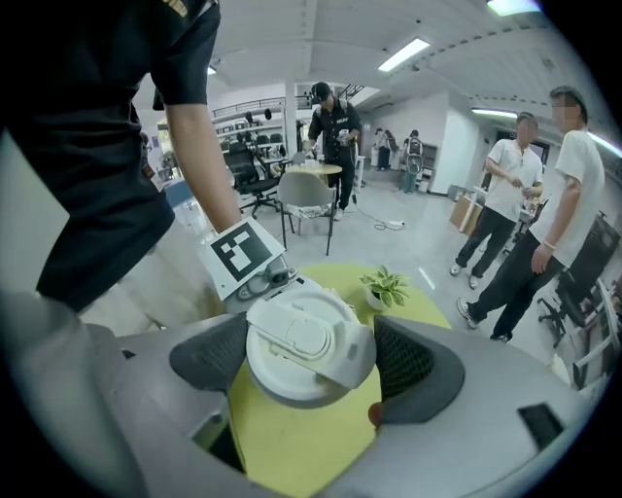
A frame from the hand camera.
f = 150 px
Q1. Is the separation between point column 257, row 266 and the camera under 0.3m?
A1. yes

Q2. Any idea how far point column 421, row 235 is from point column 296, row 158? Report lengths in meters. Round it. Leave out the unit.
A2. 3.1

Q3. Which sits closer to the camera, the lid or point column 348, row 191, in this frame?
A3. lid

